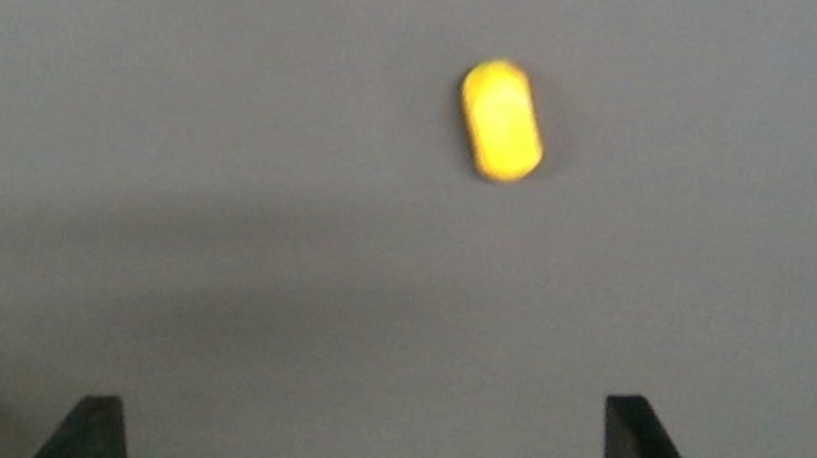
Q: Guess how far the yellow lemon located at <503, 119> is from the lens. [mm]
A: Estimated at 540 millimetres.
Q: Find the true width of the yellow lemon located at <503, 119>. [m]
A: Somewhere near 0.045 metres.
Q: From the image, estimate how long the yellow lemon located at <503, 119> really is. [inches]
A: About 3.3 inches, I think.
